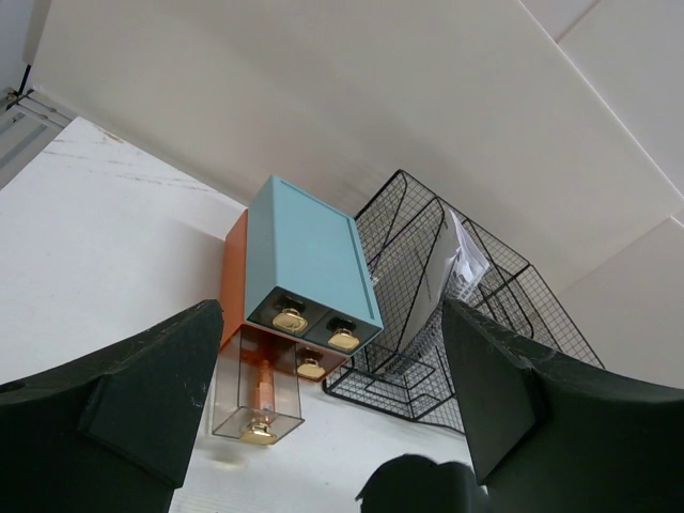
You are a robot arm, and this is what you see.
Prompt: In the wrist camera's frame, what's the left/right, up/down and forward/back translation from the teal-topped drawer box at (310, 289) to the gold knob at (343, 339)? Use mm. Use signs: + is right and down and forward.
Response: (39, 64, 27)

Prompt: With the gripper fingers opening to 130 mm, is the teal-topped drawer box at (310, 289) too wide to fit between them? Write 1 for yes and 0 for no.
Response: 1

